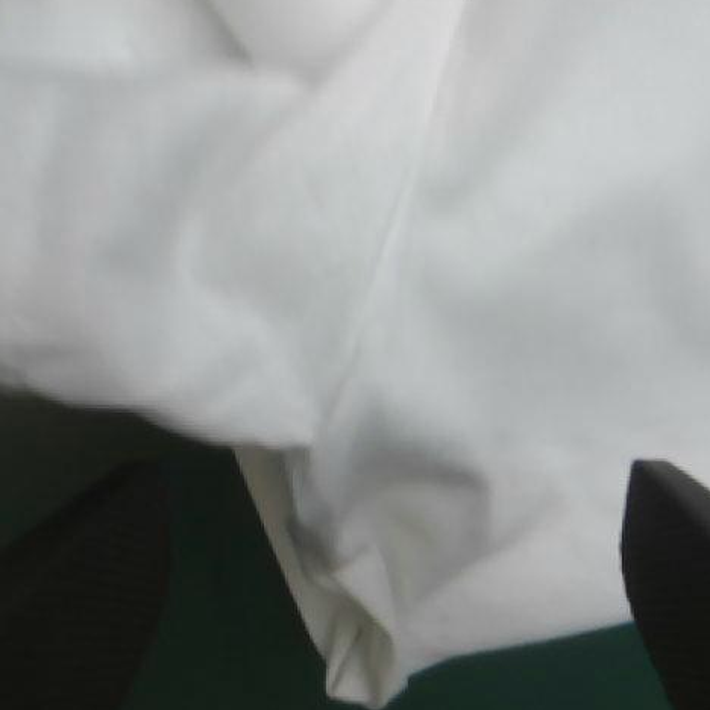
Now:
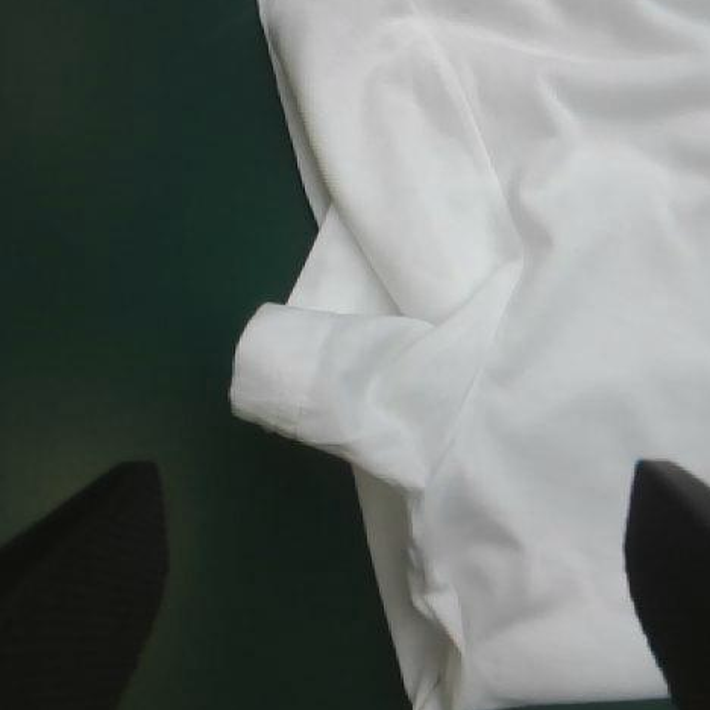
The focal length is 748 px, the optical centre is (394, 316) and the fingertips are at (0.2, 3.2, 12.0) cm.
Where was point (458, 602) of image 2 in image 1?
[383, 564]
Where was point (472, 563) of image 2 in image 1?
[404, 506]
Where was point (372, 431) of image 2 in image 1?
[198, 358]
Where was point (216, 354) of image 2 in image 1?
out of view
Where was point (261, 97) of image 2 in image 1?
out of view
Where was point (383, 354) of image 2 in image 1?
[195, 176]
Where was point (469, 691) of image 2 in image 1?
[403, 661]
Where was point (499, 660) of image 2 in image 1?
[446, 617]
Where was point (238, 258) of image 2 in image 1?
out of view
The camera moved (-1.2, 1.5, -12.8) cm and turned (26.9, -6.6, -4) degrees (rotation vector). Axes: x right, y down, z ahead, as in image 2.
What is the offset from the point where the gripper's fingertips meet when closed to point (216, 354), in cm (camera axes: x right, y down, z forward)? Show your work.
In image 1: out of view, so can't triangulate
Depth: about 27.7 cm
Right of the camera = (x - centre x) * depth / focal length = (216 - 394) * 27.7 / 748 = -6.6 cm
Down from the camera = (y - centre y) * depth / focal length = (354 - 316) * 27.7 / 748 = 1.4 cm
From the fingertips = (right, down, depth) - fingertips = (-6.6, 1.4, 27.7) - (0.2, 3.2, 12.0) = (-6.8, -1.8, 15.7) cm
Between the fingers? no
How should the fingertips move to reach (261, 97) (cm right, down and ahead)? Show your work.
In image 1: out of view, so can't triangulate
Depth: about 29.2 cm
Right of the camera = (x - centre x) * depth / focal length = (261 - 394) * 29.2 / 748 = -5.2 cm
Down from the camera = (y - centre y) * depth / focal length = (97 - 316) * 29.2 / 748 = -8.5 cm
From the fingertips = (right, down, depth) - fingertips = (-5.2, -8.5, 29.2) - (0.2, 3.2, 12.0) = (-5.4, -11.7, 17.2) cm
Between the fingers? no
